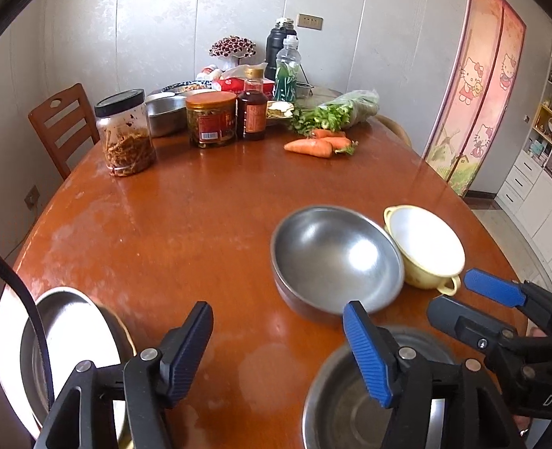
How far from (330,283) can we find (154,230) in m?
0.219

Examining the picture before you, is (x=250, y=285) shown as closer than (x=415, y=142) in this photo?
Yes

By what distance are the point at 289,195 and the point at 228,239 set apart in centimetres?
12.1

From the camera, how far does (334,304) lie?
0.193 meters

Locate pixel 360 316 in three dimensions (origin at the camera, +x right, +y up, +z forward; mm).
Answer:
(38, -41, 99)

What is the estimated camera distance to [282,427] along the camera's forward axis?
0.139 m

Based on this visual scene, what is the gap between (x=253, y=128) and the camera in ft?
1.514

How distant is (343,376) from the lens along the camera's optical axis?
154 mm

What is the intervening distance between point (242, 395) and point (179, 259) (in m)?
0.157

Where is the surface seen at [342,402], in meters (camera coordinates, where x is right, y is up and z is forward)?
(0.054, -0.142, 0.152)

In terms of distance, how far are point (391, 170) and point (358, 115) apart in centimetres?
21.9

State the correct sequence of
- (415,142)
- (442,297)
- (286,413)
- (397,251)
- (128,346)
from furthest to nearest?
(415,142)
(397,251)
(286,413)
(128,346)
(442,297)

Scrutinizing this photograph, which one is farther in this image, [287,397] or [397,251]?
[397,251]

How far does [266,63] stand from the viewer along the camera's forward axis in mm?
646

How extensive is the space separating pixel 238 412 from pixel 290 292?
107 mm

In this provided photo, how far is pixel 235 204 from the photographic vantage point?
12.87 inches

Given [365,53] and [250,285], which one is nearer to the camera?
[250,285]

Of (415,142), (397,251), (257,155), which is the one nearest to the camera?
(397,251)

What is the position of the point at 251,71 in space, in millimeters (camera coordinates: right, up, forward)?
(-46, 289, 389)

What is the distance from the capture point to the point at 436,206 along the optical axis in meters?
0.386

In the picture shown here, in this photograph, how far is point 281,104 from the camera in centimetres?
61.3

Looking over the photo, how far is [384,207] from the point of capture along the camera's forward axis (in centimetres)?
36.0

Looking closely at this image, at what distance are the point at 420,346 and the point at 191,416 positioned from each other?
0.647 feet
